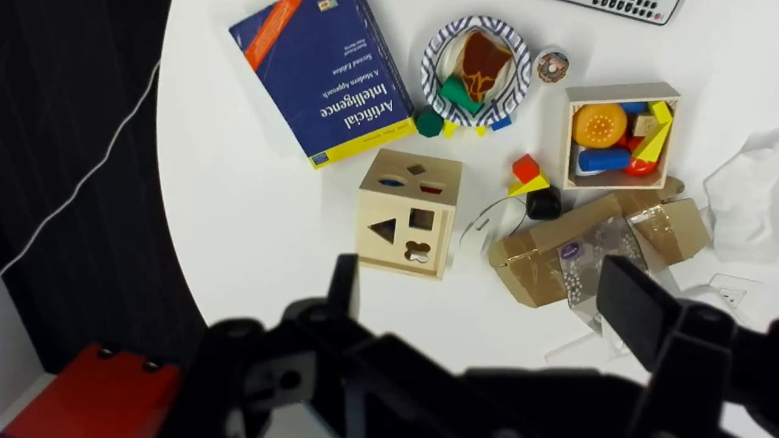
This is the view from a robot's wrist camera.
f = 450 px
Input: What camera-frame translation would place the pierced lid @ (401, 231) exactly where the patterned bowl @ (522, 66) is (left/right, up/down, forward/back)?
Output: 16.1cm right, then 22.3cm up, then 7.0cm back.
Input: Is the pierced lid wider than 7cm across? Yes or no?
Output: Yes.
